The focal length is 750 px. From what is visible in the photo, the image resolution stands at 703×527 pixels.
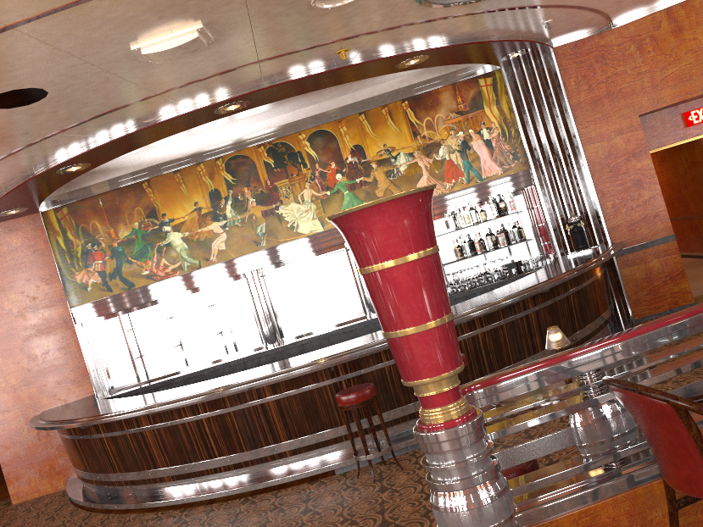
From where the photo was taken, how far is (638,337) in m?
2.96

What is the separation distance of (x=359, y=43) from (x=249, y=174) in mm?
3521

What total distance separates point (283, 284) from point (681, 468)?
7727mm

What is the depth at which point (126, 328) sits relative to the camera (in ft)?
32.9

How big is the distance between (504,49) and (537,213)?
88.6 inches

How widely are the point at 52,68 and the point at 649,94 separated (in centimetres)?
712

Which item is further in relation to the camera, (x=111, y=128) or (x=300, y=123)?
(x=300, y=123)

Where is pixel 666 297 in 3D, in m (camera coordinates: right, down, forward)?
(3.88, 0.42, 9.37)

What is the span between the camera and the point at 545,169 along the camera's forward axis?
9489mm

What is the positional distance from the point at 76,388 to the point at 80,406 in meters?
1.03

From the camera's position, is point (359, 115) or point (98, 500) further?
point (359, 115)

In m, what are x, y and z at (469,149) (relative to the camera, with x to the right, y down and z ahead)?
(1.51, -1.46, 9.67)

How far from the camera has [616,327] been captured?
354 inches

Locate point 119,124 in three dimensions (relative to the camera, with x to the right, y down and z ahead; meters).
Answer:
(-2.13, -1.27, 6.83)

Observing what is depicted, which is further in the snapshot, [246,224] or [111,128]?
[246,224]

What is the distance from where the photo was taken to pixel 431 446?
2.47 m

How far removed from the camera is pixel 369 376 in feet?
22.5

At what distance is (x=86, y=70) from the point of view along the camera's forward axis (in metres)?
5.13

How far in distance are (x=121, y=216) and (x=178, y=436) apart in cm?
374

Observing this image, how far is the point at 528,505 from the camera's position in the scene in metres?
2.88

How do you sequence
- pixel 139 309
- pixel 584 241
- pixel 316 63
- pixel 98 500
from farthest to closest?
pixel 139 309
pixel 584 241
pixel 98 500
pixel 316 63

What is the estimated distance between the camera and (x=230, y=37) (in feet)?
17.6

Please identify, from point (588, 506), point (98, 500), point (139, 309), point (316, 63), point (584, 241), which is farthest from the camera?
point (139, 309)
